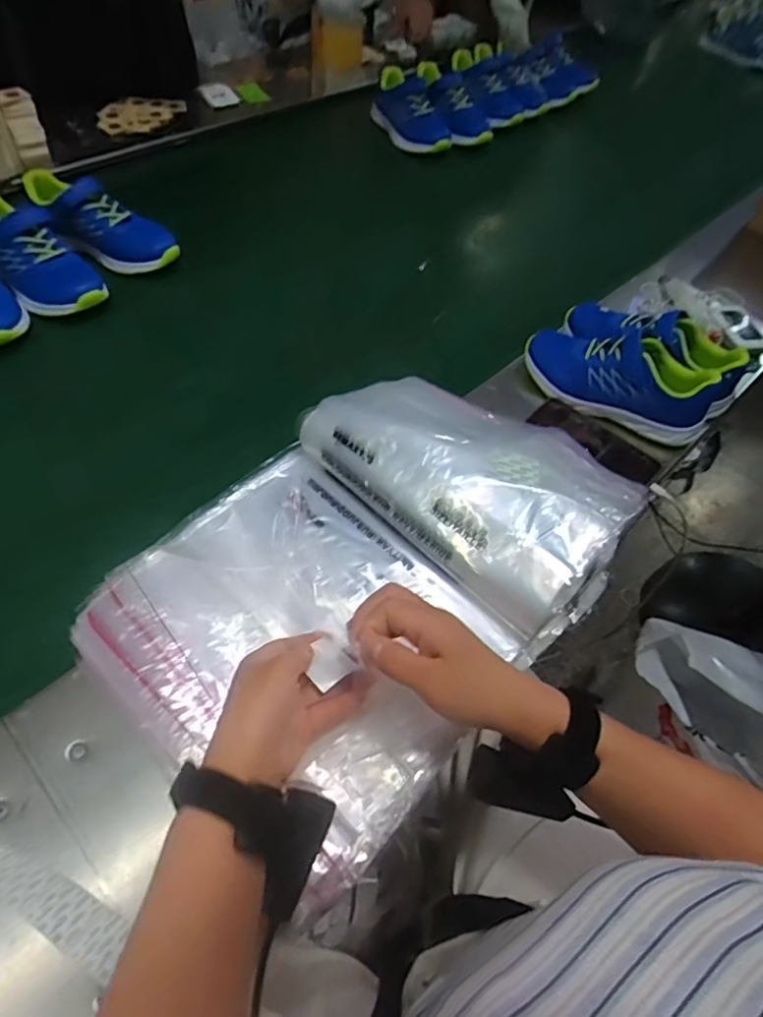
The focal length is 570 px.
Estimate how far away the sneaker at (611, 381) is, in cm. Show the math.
Edges: (528, 340), (709, 417)
True size across the line of sight ≈ 24.4 cm
Apparent size = √((709 − 528)² + (417 − 340)²) = 197 px
Distance from the camera = focal length × true size ÷ apparent size = 570 × 24.4 ÷ 197 = 70.6 cm
